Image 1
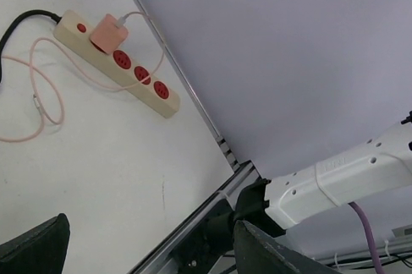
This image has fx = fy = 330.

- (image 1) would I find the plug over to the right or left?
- Left.
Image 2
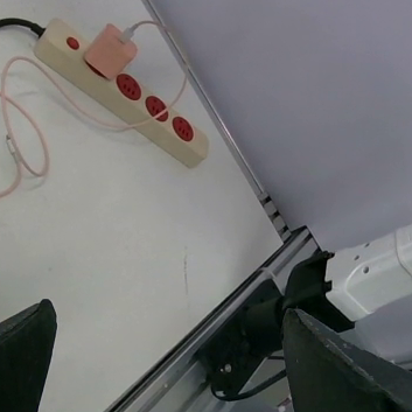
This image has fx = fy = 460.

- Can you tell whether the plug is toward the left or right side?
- Left.
